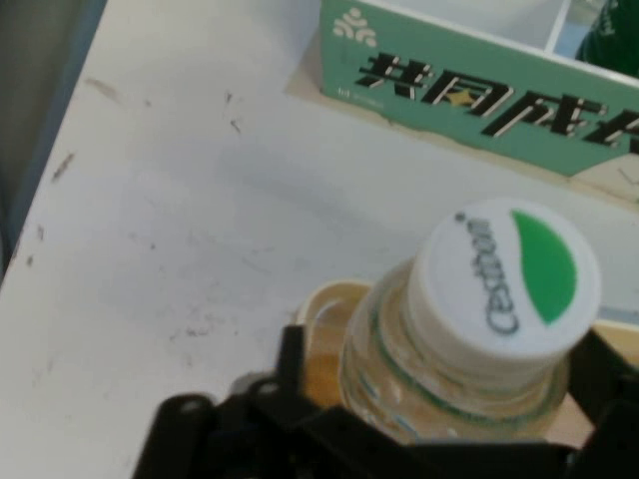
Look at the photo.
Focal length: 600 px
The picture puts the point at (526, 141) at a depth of 12.3 in.
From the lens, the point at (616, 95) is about 10.3 in away.
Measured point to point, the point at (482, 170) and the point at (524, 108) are 1.9 in apart.
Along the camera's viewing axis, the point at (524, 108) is 11.5 in out.
